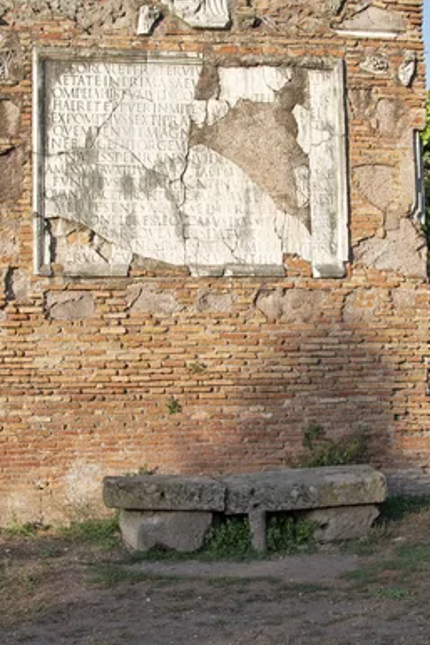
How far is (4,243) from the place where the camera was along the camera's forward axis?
9866 millimetres

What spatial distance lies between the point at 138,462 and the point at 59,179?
266 centimetres

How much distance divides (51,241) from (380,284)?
10.2 feet

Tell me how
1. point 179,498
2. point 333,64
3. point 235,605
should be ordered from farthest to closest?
1. point 333,64
2. point 179,498
3. point 235,605

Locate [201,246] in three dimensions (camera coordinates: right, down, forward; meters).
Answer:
(-0.12, -0.70, 10.05)

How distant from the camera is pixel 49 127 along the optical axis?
9911 millimetres

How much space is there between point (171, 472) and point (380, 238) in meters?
2.94

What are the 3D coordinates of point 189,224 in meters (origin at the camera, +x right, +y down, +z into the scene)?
(-0.23, -0.90, 10.04)

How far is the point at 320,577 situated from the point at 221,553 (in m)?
0.93

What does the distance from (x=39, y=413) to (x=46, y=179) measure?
2124 millimetres

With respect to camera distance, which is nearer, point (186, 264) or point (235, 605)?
point (235, 605)

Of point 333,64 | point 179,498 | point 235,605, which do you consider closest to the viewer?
point 235,605

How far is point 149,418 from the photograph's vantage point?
32.6ft

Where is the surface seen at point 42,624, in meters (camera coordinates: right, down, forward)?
(-1.09, 1.91, 7.02)

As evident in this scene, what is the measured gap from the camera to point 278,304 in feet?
33.3

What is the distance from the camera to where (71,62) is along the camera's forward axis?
9955 mm

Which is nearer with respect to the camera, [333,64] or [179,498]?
[179,498]

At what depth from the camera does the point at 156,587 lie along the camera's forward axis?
7816 millimetres

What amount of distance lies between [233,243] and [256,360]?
43.3 inches

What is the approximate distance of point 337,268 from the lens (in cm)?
1022

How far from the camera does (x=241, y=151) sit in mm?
10132

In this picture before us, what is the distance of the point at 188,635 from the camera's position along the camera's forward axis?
22.0ft
